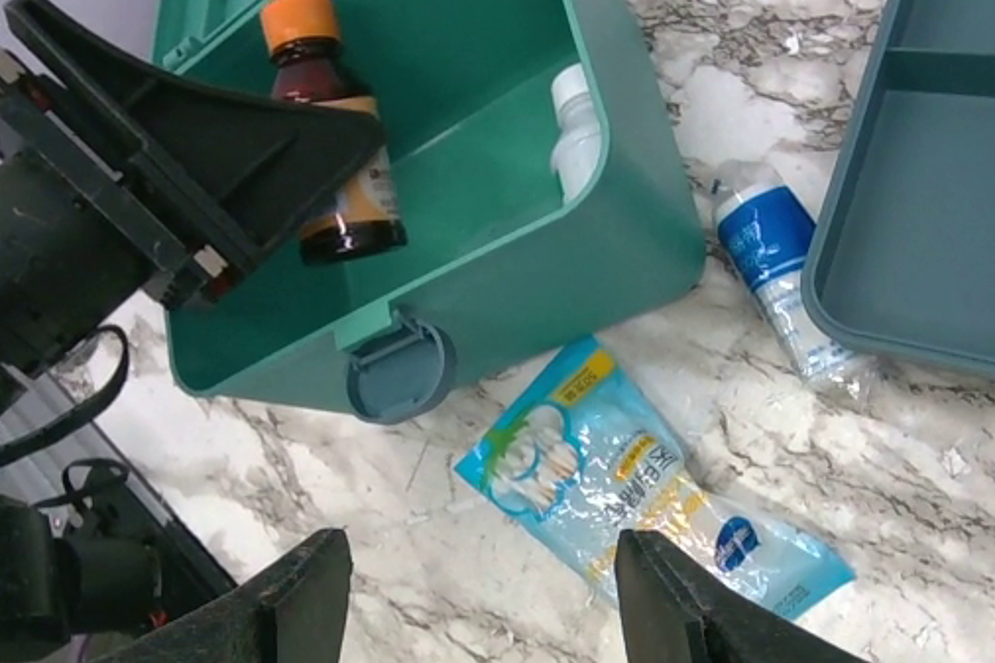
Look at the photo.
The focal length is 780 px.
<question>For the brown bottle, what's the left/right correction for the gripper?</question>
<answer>Just about 5.1 cm to the left.</answer>
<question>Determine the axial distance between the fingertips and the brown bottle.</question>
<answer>17.6 cm forward.</answer>
